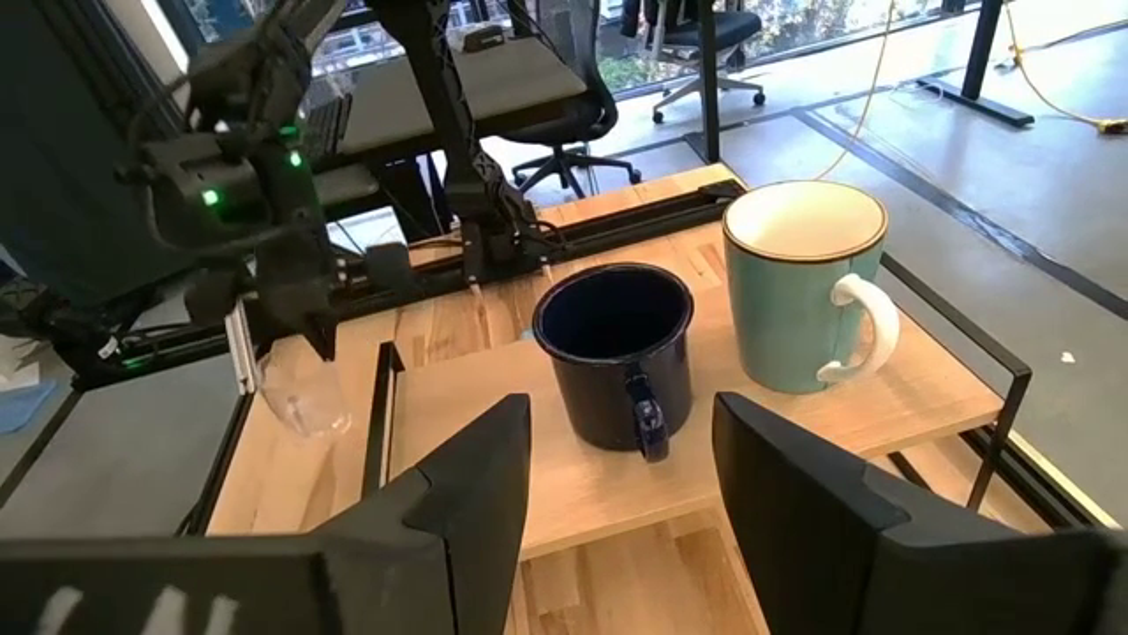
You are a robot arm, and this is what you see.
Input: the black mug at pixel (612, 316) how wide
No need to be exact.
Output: Probably around 8 cm.
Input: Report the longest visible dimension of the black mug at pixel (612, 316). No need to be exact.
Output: Probably 12 cm.
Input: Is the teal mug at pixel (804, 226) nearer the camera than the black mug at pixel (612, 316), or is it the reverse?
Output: The teal mug, by the look of it.
